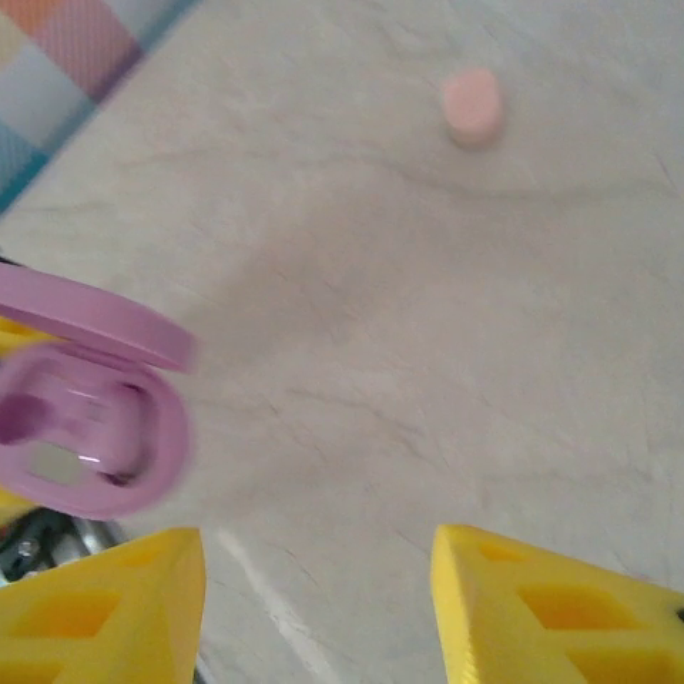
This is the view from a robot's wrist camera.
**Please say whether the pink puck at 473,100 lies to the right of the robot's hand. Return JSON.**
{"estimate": true}

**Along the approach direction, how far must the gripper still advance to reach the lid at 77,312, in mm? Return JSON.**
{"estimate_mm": 36}

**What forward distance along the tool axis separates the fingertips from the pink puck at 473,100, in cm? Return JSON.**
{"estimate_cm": 38.0}

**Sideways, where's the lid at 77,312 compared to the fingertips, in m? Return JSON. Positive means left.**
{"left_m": 0.048}

